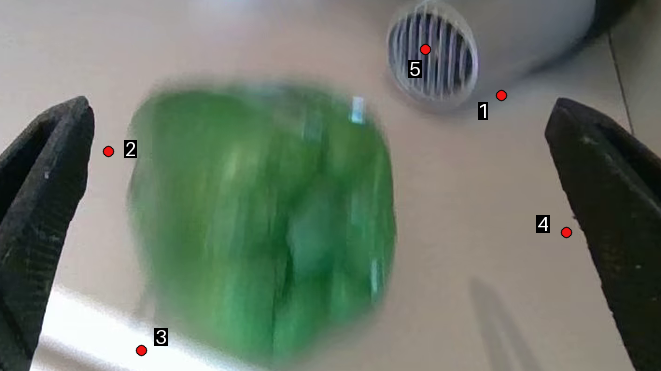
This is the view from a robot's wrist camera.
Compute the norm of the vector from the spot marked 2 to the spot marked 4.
The estimated distance from the spot marked 4 to the spot marked 2 is 8.4 inches.

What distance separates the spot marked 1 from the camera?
Measured from the camera, the spot marked 1 is 14.1 inches away.

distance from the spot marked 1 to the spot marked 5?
The spot marked 5 lies at a distance from the spot marked 1 of about 2.9 inches.

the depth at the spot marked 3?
The distance between the lens and the spot marked 3 is 8.2 inches.

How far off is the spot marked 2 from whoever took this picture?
The image puts the spot marked 2 at a depth of 10.8 inches.

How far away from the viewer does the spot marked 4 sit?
The camera sees the spot marked 4 at a depth of 11.1 inches.

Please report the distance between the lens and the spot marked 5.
The spot marked 5 lies at roughly 12.1 inches from the camera.

